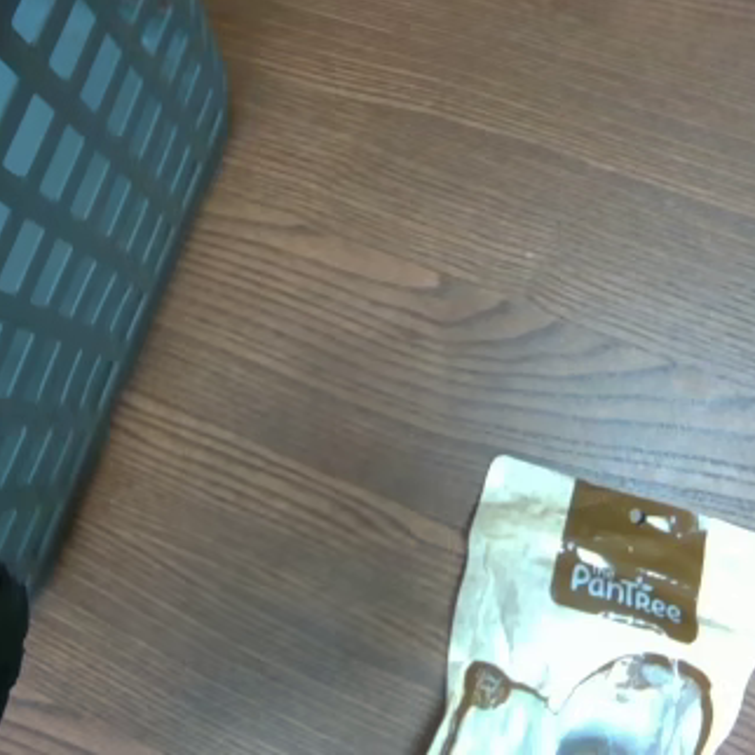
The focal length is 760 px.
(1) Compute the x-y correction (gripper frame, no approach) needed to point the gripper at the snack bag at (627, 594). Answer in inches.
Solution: right: 4.0 and down: 7.8
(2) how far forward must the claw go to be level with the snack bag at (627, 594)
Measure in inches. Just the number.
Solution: 7.9
